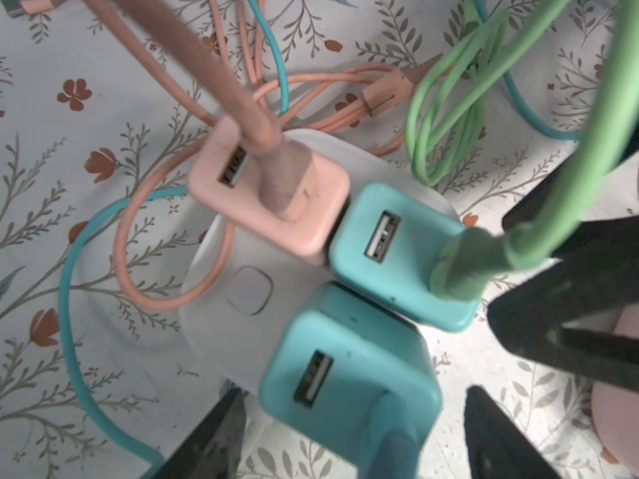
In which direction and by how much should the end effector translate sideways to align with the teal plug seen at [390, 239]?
Right: 10 millimetres
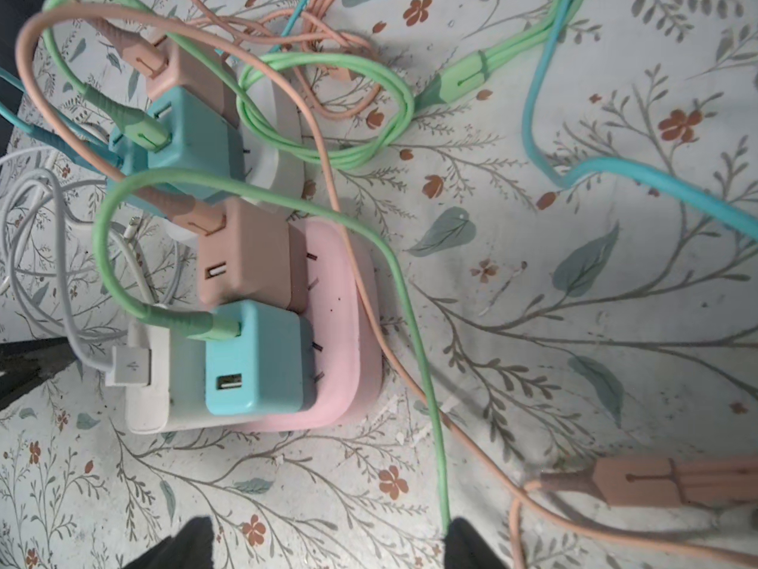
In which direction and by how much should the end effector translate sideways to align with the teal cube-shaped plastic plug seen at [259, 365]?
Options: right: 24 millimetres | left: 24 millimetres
left: 24 millimetres
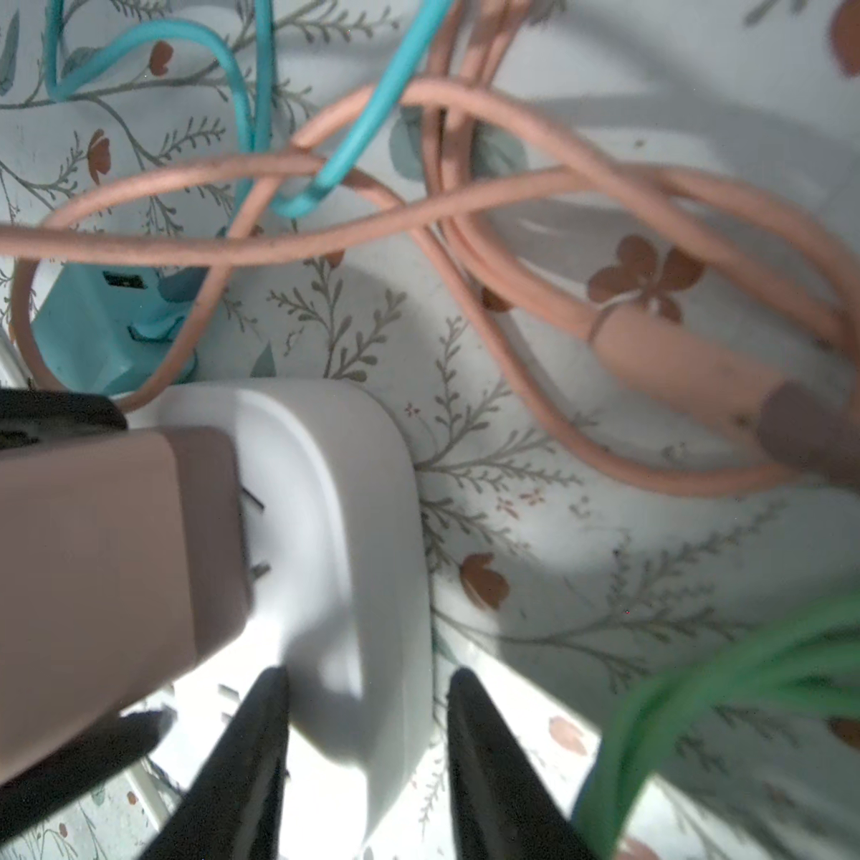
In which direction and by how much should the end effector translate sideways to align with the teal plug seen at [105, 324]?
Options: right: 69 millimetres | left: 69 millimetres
left: 69 millimetres
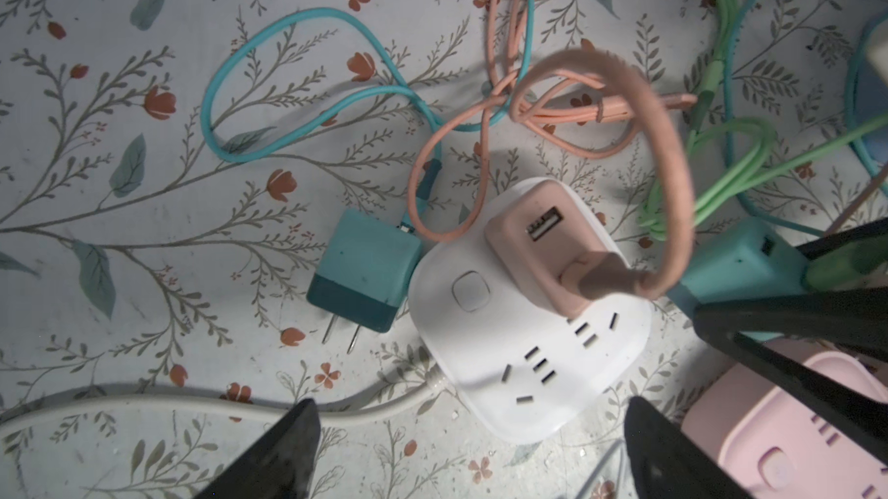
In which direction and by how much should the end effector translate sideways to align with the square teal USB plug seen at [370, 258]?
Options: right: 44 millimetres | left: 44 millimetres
left: 44 millimetres
